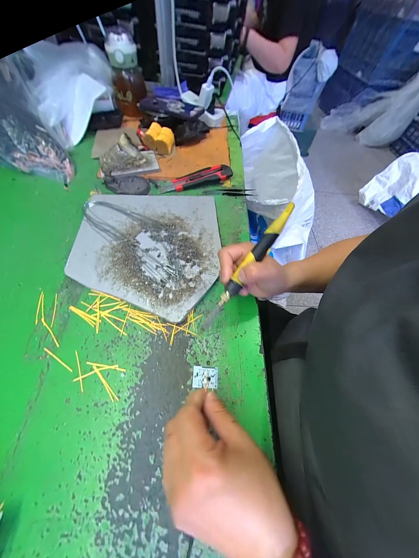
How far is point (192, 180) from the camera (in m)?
0.44
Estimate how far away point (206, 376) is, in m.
0.25
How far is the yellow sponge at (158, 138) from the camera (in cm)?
49.7
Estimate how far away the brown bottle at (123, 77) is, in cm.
52.2
